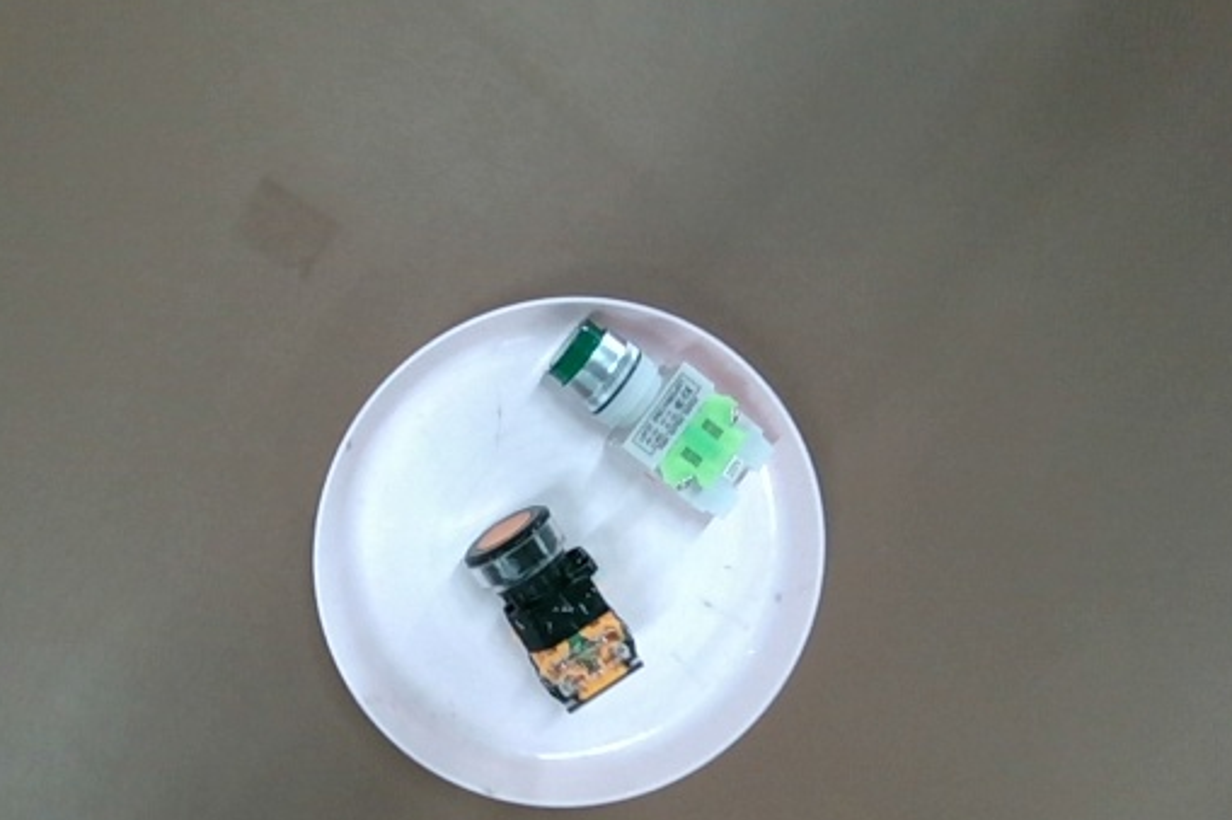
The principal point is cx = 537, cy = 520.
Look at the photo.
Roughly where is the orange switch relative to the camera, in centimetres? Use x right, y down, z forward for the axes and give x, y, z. 0.6, 3.1, 32.4
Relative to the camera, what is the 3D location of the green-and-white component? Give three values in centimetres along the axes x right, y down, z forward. 4.0, -3.8, 31.6
